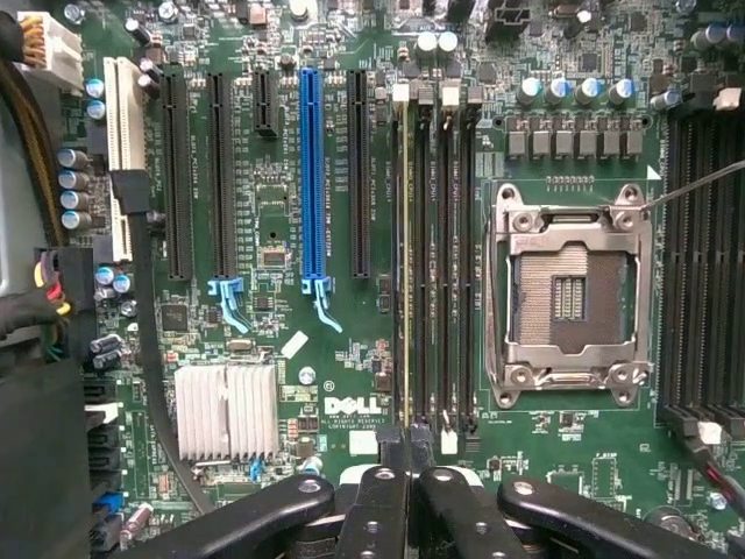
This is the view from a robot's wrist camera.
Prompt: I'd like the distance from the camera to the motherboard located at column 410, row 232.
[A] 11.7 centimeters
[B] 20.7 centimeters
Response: B

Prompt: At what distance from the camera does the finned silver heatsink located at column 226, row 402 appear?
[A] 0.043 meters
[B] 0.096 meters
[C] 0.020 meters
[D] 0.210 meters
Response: D

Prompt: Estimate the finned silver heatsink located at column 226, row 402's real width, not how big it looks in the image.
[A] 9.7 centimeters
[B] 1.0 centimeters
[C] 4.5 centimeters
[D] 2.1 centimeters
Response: C

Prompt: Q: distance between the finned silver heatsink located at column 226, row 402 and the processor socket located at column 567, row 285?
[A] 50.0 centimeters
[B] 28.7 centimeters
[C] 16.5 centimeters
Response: C

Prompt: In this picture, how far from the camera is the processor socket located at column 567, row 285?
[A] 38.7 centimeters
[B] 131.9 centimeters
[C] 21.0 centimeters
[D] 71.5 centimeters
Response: C

